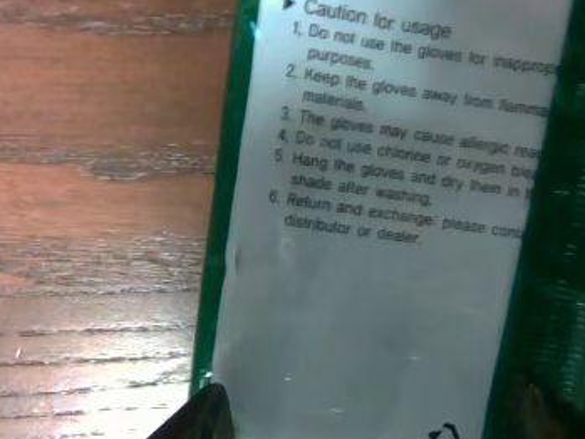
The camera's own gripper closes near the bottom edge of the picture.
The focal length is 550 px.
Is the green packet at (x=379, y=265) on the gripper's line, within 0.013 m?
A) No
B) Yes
A
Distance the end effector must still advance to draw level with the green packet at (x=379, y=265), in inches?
0.4 in
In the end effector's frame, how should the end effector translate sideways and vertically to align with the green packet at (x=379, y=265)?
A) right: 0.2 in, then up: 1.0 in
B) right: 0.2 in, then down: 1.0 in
A
